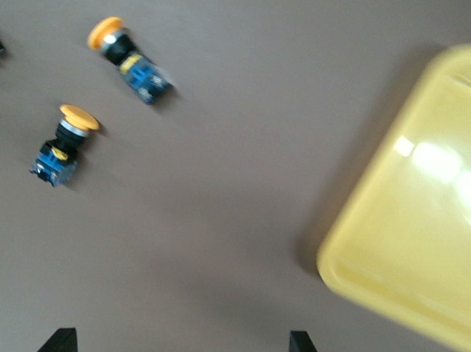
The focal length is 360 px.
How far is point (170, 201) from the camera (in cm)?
39.4
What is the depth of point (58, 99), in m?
0.372
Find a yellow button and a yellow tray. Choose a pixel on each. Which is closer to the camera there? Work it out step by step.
Yellow button: at (76, 116), depth ≈ 34.8 cm
Yellow tray: at (414, 248), depth ≈ 39.2 cm
Comparison: 34.8 < 39.2
Closer to the camera: yellow button
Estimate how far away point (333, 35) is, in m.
0.341
